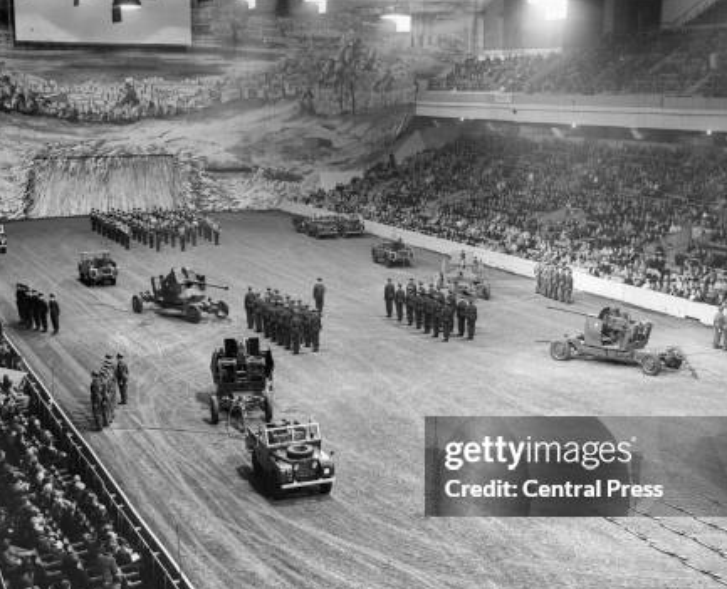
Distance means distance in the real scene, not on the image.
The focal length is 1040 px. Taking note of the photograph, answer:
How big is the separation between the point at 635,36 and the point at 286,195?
1947 centimetres

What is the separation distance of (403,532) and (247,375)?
6.04 m

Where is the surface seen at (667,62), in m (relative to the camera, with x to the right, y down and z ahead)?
(11.70, -8.92, 40.86)

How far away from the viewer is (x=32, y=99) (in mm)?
48442

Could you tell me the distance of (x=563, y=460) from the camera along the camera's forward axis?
1618cm

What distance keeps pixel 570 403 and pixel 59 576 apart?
1177cm

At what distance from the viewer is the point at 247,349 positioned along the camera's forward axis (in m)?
20.0

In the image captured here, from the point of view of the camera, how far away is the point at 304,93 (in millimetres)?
54612

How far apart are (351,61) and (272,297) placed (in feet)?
105

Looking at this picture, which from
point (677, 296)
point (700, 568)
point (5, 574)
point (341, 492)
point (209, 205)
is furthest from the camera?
point (209, 205)

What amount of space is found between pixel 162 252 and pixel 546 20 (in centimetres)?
2456

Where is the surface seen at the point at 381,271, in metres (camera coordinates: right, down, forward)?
(0.63, -0.81, 36.02)

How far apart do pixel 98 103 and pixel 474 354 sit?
31.7 metres

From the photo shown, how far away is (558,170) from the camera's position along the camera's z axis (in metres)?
44.7

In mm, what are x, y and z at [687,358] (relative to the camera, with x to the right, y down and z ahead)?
(7460, 1474, 24214)

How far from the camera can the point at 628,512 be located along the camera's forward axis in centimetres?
1541

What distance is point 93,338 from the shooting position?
25.4m

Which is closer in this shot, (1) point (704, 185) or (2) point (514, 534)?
(2) point (514, 534)

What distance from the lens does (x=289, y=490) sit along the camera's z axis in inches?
608

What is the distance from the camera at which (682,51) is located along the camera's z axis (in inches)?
1609

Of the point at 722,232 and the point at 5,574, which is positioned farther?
the point at 722,232

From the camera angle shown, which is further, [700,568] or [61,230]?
[61,230]

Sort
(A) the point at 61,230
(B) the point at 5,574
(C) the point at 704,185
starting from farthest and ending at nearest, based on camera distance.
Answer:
(A) the point at 61,230 → (C) the point at 704,185 → (B) the point at 5,574
